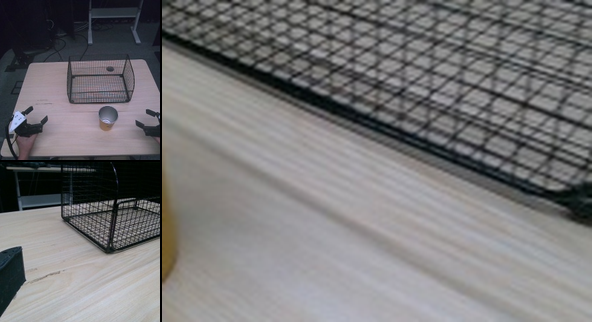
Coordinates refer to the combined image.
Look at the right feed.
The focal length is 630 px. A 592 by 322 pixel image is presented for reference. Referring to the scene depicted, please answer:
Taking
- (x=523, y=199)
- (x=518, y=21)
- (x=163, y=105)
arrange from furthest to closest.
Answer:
(x=518, y=21)
(x=163, y=105)
(x=523, y=199)

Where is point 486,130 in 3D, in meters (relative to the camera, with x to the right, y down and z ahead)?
(0.048, -0.013, 0.282)

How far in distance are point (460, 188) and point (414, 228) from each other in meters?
0.030

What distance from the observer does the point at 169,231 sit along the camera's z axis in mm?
215

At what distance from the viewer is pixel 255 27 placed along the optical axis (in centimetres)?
37.1

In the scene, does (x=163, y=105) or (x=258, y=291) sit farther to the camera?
(x=163, y=105)

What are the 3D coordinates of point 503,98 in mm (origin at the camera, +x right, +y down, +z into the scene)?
(59, -29, 303)

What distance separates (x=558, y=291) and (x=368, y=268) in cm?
6.5

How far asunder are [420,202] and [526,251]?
0.046 metres

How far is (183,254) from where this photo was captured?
22.8 centimetres

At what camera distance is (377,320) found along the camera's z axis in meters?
0.204

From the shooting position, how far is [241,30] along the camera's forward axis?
0.369m

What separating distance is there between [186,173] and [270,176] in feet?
0.122

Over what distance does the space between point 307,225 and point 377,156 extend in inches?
2.00

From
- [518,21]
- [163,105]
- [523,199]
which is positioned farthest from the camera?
[518,21]

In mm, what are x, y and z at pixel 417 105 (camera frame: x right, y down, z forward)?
(19, -26, 300)

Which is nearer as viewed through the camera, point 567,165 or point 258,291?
point 258,291

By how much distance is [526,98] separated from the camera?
30.1 cm

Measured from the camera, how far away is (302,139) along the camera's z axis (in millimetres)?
284

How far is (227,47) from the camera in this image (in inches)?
13.88

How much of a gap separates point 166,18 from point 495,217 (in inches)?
9.80

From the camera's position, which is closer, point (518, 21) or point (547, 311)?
point (547, 311)

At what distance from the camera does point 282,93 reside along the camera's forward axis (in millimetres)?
315
